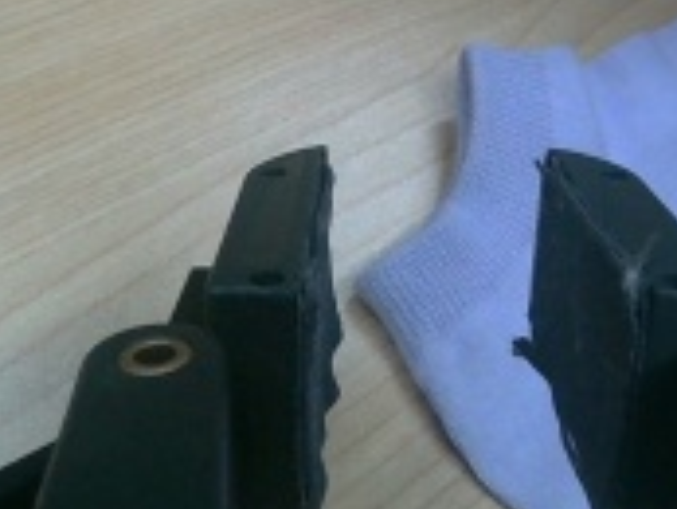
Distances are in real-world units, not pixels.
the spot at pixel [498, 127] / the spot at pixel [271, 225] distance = 9 centimeters
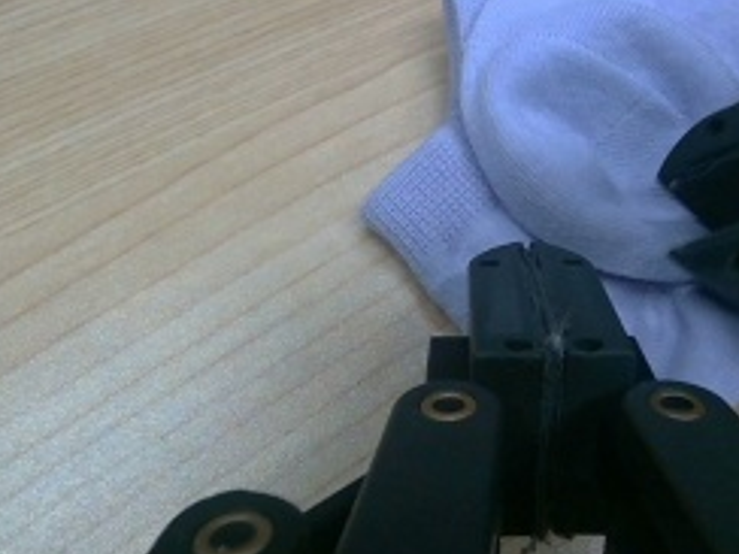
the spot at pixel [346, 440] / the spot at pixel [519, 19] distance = 8 centimeters
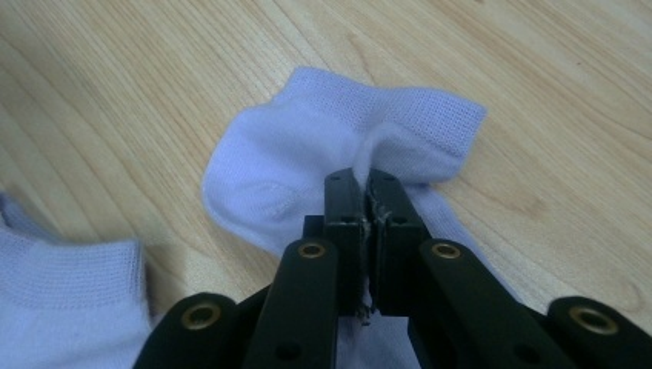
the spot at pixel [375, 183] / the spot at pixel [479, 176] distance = 5 centimeters
